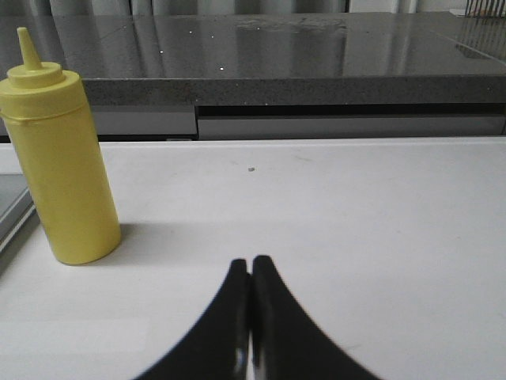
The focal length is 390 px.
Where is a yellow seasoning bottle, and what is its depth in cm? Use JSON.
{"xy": [44, 107], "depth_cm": 28.8}
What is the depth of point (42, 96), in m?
0.286
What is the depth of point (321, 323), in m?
0.299
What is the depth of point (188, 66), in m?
0.594
